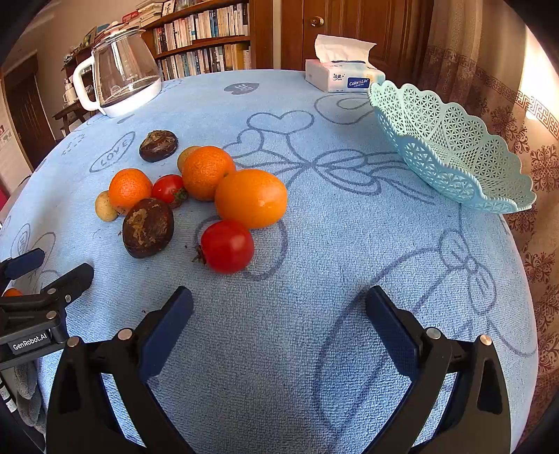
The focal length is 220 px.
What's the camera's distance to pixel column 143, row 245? 111 mm
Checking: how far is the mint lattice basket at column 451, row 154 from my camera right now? 194 mm
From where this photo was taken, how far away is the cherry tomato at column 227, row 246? 104 mm
